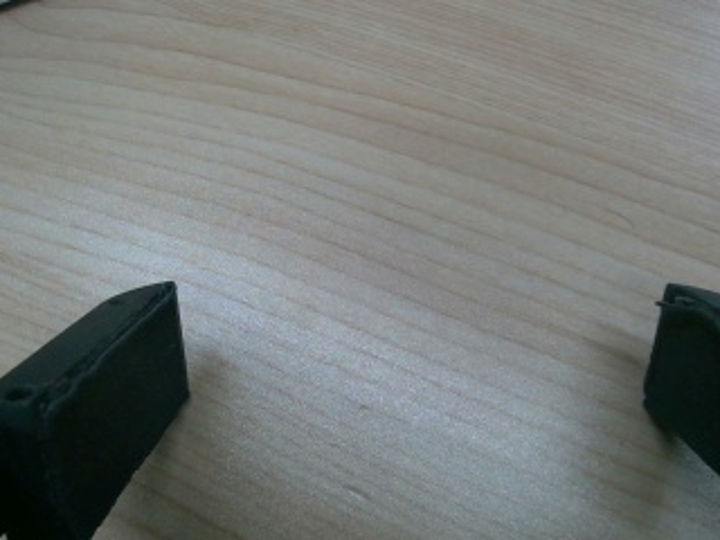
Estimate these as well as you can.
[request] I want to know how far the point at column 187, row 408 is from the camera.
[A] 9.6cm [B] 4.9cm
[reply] [A]
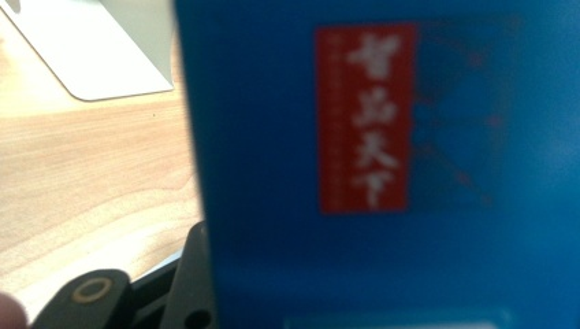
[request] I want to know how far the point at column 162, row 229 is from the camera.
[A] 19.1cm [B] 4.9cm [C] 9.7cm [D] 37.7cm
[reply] [A]
